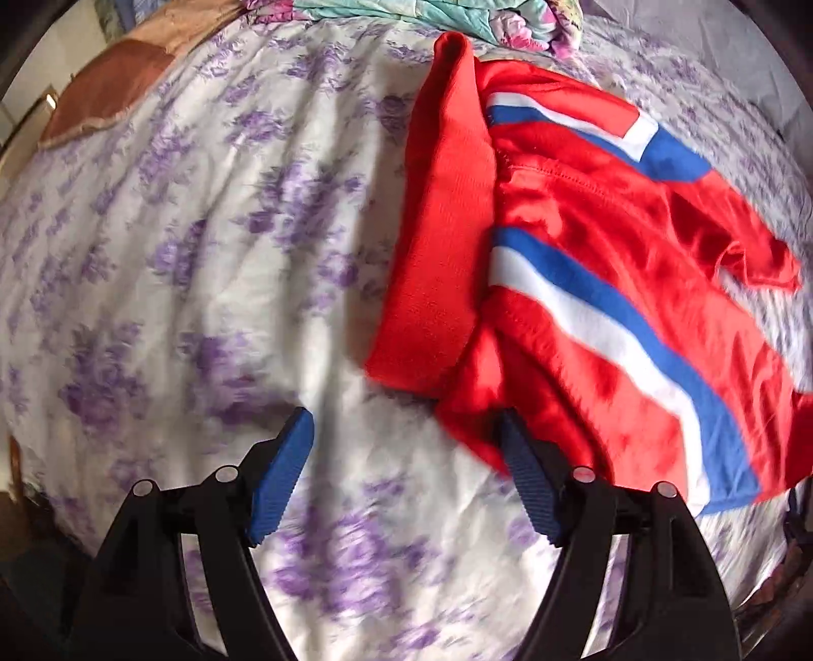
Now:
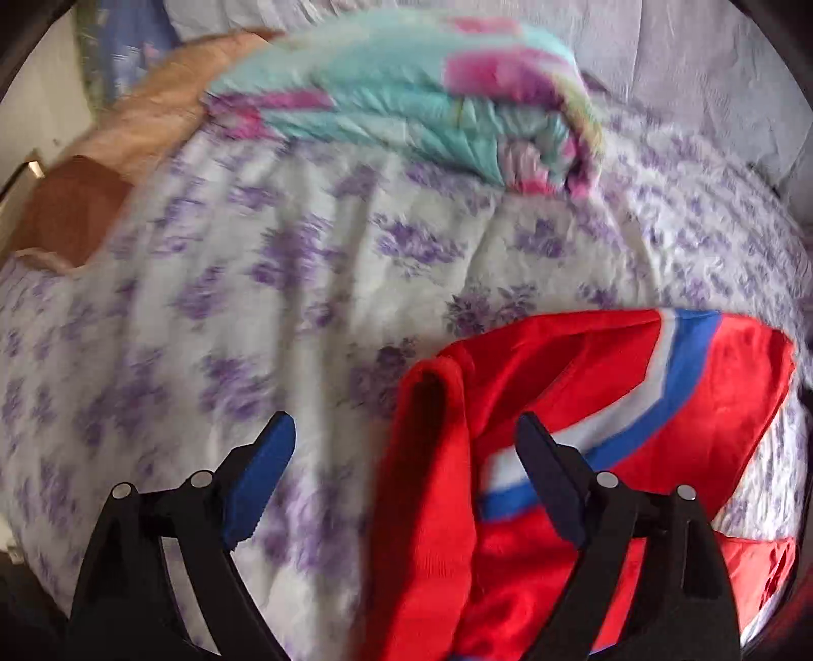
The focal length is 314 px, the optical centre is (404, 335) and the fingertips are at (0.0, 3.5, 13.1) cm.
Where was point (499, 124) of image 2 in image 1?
[490, 1]
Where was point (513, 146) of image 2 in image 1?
[502, 14]
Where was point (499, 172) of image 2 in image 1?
[491, 32]
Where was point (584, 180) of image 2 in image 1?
[566, 44]
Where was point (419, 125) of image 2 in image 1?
[426, 2]
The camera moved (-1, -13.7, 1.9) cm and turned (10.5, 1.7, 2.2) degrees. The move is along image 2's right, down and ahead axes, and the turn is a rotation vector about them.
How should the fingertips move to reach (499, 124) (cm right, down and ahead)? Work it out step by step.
Same point in image 1: (490, 1)
Lens distortion: too large to triangulate
Depth ≈ 21.4 cm
Right of the camera ≈ 8.1 cm
Down from the camera ≈ -17.8 cm
Offset = (right, down, depth) − fingertips = (8.1, -17.8, 21.4) − (0.0, 3.5, 13.1) = (8.1, -21.3, 8.3) cm
Would closing now pinch that exact spot? no
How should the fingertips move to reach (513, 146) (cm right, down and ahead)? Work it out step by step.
Same point in image 1: (502, 14)
Lens distortion: too large to triangulate
Depth ≈ 22.3 cm
Right of the camera ≈ 9.4 cm
Down from the camera ≈ -16.3 cm
Offset = (right, down, depth) − fingertips = (9.4, -16.3, 22.3) − (0.0, 3.5, 13.1) = (9.4, -19.8, 9.2) cm
Would closing now pinch that exact spot? no
